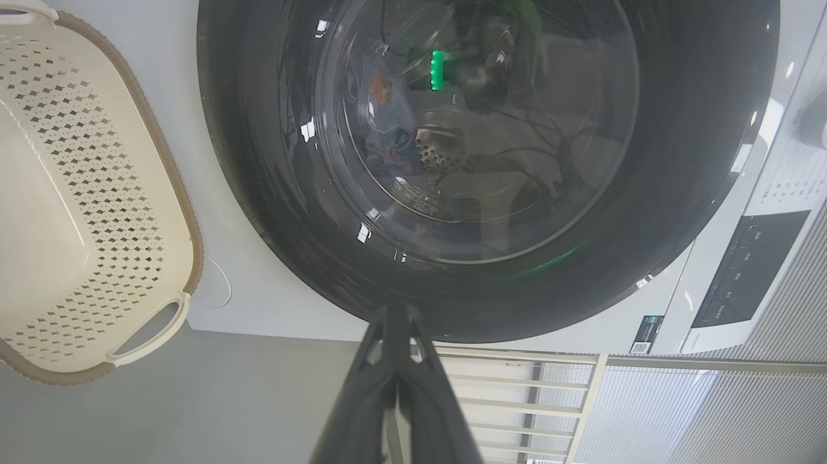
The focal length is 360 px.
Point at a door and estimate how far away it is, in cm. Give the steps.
Location: (671, 186)
Edges: (222, 168), (730, 168)
Apparent size = 730 − 222 = 508 px
Physical size ≈ 43.5 cm
Depth = focal length × physical size ÷ apparent size = 360 × 43.5 ÷ 508 = 30.8 cm
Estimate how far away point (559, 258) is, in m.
0.360
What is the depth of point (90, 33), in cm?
29.9
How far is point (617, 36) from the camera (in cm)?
27.7
